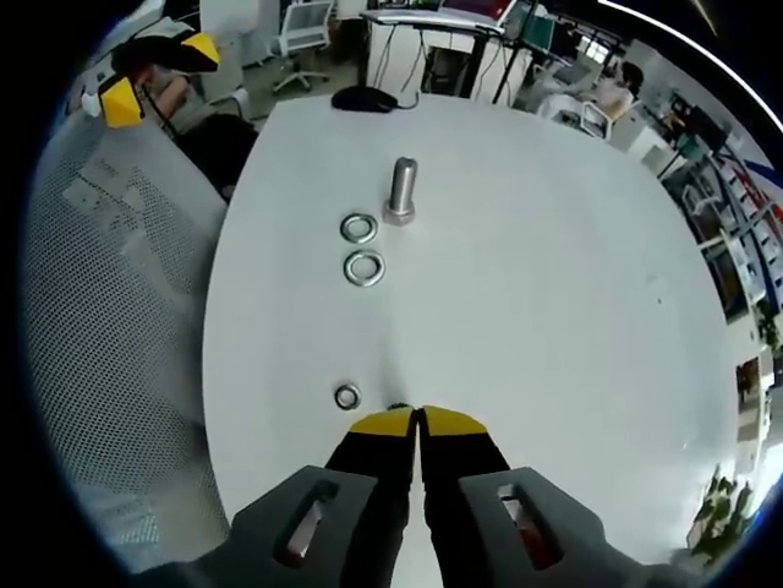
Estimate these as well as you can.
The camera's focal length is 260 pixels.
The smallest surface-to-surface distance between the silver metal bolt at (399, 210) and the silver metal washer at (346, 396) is 148 mm.
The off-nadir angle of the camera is 24 deg.
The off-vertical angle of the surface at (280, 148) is 90 deg.
